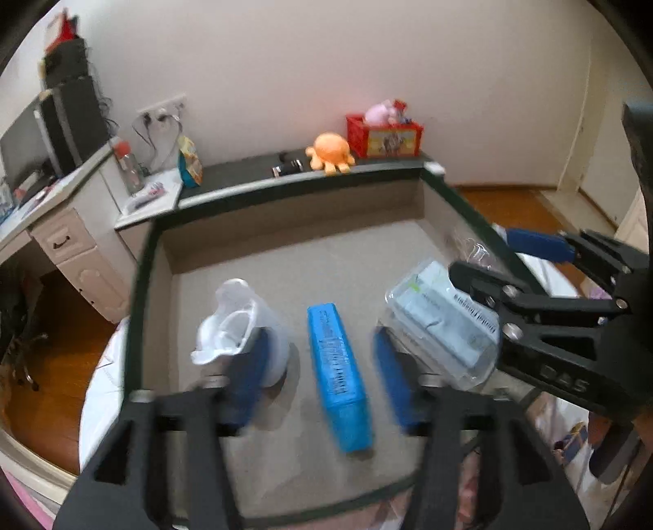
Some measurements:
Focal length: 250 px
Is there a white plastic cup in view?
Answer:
Yep.
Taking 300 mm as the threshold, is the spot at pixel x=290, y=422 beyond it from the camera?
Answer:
Nope.
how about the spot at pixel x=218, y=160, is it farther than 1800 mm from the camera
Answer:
Nope.
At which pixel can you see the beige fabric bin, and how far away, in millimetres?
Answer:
x=285, y=261, 225 mm
